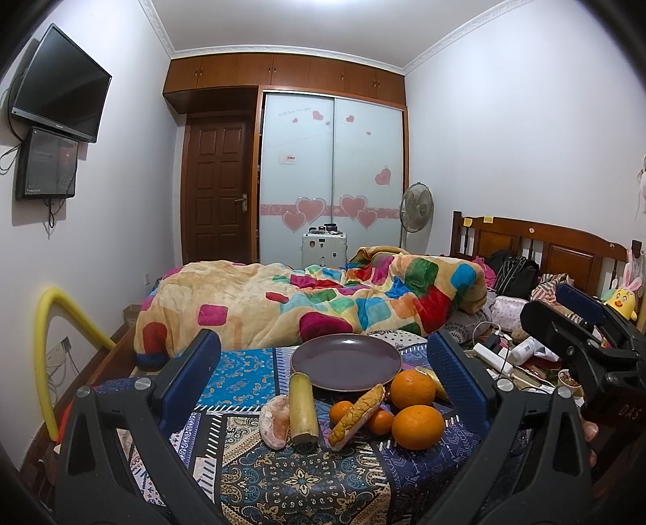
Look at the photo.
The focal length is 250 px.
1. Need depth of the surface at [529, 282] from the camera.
approximately 3.0 ft
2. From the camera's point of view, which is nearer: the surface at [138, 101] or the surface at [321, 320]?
the surface at [321, 320]
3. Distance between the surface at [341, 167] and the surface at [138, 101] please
approximately 6.5 ft
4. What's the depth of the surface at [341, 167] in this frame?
approximately 7.4 ft
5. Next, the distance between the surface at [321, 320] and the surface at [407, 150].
approximately 7.6 ft
